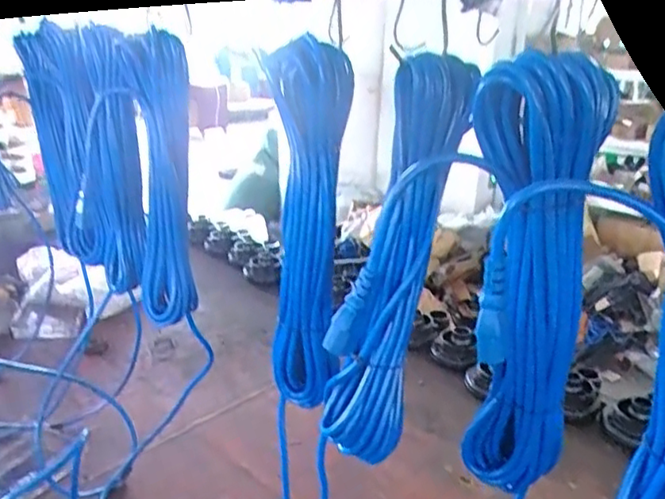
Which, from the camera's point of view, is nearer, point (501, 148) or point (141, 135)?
point (501, 148)

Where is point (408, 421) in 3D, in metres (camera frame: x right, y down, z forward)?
(0.134, 0.303, 1.092)

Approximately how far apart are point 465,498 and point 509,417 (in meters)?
0.59

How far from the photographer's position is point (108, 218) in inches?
31.04

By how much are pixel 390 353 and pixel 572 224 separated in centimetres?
19.1

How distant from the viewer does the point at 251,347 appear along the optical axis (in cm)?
148.0

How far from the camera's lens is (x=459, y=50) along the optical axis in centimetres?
81.0

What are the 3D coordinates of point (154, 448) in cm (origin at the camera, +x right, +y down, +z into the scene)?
(-30.9, 34.5, 107.6)

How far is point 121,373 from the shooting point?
1.24 metres

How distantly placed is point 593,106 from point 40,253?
166.7 cm

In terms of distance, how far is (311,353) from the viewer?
0.61m

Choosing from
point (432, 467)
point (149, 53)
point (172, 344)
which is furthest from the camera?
point (172, 344)

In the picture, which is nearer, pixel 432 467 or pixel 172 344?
pixel 432 467

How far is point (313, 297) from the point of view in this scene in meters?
0.60

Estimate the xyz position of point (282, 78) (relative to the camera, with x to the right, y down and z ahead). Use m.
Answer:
(-0.045, -0.157, 0.567)

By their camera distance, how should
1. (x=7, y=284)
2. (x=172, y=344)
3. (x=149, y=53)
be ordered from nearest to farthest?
(x=149, y=53), (x=172, y=344), (x=7, y=284)

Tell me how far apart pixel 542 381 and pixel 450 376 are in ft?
2.88

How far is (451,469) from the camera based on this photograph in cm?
104.5

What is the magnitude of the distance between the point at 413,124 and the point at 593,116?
13.6 centimetres

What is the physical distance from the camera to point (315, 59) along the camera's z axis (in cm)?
52.2

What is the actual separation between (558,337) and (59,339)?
4.035 feet

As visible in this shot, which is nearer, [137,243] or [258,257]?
[137,243]

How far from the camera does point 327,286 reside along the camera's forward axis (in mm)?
612
